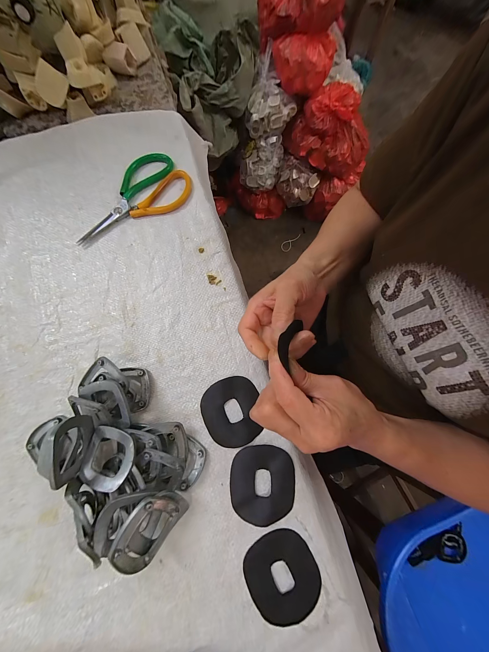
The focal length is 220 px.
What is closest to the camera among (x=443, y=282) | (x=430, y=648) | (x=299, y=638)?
(x=443, y=282)

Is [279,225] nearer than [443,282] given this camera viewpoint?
No

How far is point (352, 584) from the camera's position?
248 mm

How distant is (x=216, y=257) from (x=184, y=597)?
0.410m

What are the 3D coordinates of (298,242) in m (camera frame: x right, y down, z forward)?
(0.281, -0.435, 1.164)

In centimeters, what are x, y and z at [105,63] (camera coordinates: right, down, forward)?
(-24.3, -45.8, 38.9)

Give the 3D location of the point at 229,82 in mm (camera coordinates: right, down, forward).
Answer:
(-54, -855, 781)

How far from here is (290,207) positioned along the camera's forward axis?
3.699ft

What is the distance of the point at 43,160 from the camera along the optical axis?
0.368 meters

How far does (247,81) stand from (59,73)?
2.525 ft

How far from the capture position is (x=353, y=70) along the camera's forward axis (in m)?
0.972

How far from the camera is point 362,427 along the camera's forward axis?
0.181 m

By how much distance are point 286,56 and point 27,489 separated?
1.332 meters

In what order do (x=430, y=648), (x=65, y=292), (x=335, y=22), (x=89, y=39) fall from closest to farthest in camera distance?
(x=65, y=292) → (x=89, y=39) → (x=430, y=648) → (x=335, y=22)

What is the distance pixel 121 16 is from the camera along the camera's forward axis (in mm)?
386

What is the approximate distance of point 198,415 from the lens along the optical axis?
0.286 m

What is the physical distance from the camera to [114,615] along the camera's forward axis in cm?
23.4

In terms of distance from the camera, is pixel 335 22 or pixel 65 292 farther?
pixel 335 22

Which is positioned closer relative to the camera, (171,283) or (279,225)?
(171,283)

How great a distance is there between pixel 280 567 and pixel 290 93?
4.314ft

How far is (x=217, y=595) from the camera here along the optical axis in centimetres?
24.3

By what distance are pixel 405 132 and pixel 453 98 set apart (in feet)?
0.291

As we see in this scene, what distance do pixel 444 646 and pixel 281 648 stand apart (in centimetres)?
49.7
